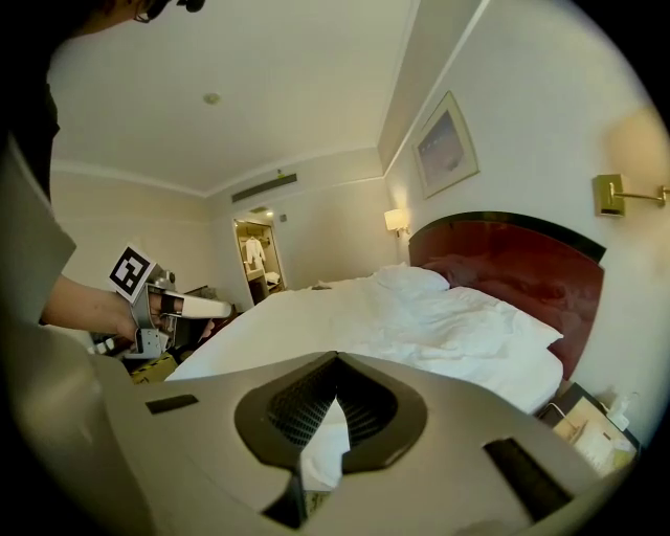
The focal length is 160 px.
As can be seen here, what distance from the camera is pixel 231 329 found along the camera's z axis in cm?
122.4

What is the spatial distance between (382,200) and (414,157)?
126.5 cm

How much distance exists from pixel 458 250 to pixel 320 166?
2622 millimetres

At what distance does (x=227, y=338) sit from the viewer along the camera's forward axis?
3.460ft

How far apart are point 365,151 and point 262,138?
1.793m

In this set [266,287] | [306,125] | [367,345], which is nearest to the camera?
[367,345]

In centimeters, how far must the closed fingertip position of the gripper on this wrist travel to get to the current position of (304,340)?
87.3

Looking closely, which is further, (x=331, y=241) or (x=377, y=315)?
(x=331, y=241)

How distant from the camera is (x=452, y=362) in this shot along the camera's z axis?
0.409m

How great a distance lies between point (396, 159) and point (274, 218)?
225.2cm

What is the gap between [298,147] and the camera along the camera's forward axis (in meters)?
2.220

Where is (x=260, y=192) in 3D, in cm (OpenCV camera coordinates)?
(-146.4, -153.8, 269.9)

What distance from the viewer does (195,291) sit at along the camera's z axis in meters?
2.442

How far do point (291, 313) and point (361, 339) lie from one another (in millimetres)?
791

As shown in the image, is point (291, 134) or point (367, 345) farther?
point (291, 134)

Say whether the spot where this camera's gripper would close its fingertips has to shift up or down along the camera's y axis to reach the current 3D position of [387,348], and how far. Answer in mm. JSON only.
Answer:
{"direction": "down", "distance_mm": 283}

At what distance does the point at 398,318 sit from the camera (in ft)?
2.800

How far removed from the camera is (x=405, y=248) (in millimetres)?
2237

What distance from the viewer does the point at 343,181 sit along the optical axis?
2604mm

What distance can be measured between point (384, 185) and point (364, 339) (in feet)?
8.972

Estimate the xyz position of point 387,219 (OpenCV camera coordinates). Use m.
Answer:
(0.730, -0.738, 2.109)

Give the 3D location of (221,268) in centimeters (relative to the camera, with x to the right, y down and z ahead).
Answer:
(-247.9, -6.9, 299.3)

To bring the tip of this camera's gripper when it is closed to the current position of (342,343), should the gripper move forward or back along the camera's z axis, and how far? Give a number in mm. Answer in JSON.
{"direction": "forward", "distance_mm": 665}

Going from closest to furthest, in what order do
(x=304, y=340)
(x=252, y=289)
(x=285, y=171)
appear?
(x=304, y=340) < (x=285, y=171) < (x=252, y=289)

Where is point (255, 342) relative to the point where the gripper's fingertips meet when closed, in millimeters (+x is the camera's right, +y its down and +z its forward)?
(-531, 425, 840)

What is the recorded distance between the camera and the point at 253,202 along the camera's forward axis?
107.86 inches

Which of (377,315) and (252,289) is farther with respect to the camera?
(252,289)
